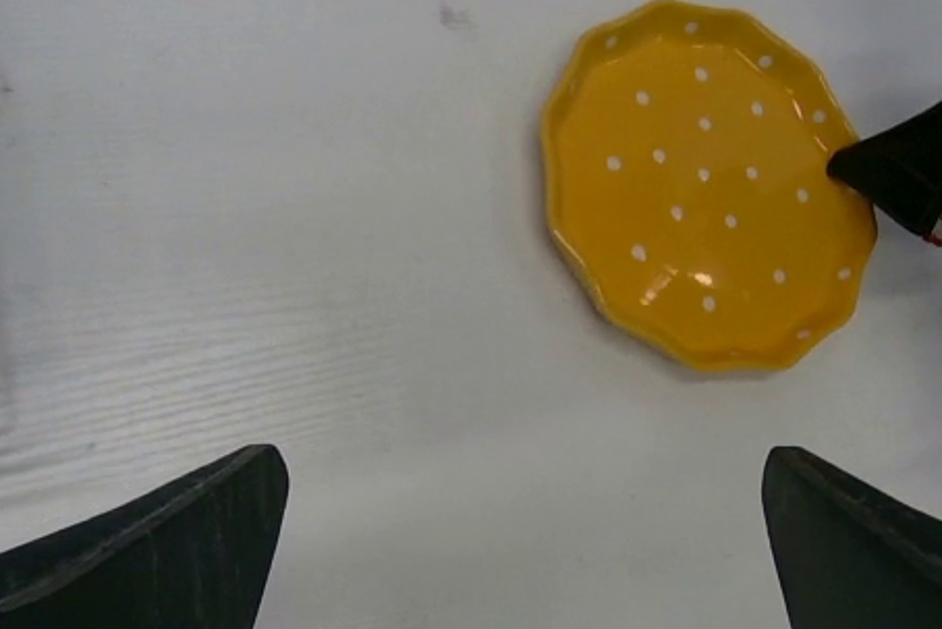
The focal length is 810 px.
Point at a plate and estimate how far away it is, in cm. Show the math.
Position in the image: (702, 225)
Edge pixels: (614, 23), (799, 357)
Size in pixels = sqrt((799 - 614)**2 + (357 - 23)**2) = 382 px
True size ~ 19.2 cm
Depth = focal length * true size / size in pixels = 810 * 19.2 / 382 = 40.7 cm
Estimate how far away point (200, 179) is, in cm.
33.5
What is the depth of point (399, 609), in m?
0.34
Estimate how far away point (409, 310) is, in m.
0.36
